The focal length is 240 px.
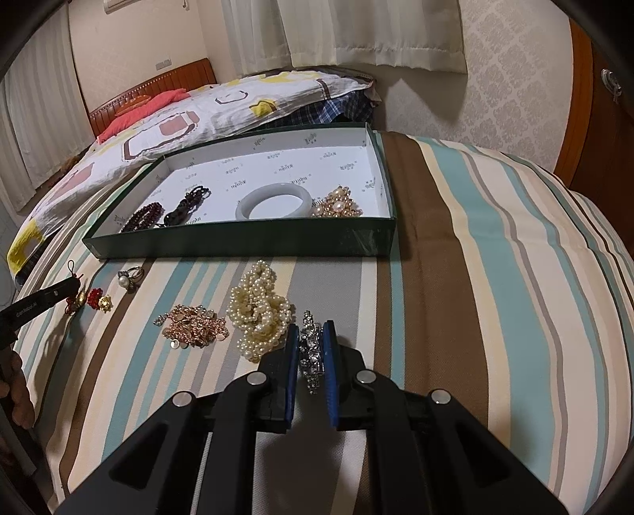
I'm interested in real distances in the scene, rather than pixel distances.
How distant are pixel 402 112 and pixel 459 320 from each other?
91.0 centimetres

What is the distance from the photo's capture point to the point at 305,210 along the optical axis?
0.198m

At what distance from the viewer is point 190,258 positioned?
0.192 m

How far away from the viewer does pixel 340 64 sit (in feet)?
2.132

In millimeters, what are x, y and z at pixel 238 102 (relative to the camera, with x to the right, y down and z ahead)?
(-235, -561, 635)

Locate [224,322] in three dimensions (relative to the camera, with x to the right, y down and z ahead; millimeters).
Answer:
(-54, 33, 147)

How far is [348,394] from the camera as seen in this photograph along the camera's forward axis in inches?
2.72

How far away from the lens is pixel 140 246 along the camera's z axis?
0.616 feet

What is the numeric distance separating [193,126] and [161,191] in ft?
1.457

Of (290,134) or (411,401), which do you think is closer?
(411,401)

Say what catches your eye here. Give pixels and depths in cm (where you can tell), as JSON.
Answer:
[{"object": "pearl necklace", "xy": [259, 309]}, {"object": "striped bedspread", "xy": [495, 277], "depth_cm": 13.9}, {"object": "dark red bead bracelet", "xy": [142, 216]}, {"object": "wooden door", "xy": [594, 119]}, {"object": "rose-gold chain", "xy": [193, 326]}, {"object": "pale jade bangle", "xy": [274, 199]}]

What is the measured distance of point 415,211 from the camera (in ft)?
0.638

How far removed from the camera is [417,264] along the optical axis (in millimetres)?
158

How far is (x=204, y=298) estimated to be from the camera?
0.162m

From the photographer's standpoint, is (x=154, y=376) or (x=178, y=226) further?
(x=178, y=226)

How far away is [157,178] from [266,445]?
397 millimetres

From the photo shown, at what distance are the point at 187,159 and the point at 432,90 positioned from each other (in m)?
0.774

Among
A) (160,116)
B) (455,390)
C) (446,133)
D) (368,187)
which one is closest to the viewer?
(455,390)
